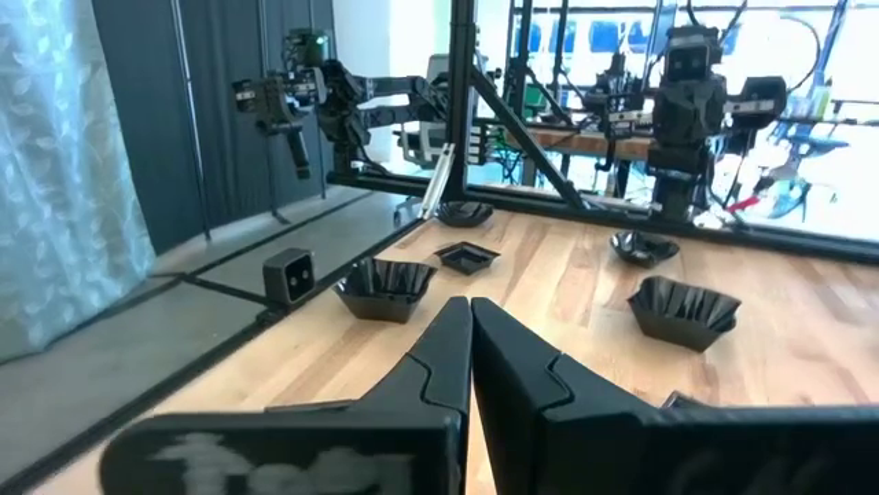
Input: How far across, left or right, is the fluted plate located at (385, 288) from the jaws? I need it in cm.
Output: 6.6 cm to the left
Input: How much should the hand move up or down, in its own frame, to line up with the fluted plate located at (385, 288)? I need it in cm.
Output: 15.3 cm down
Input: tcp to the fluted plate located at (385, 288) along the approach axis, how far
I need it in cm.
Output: 33.2 cm
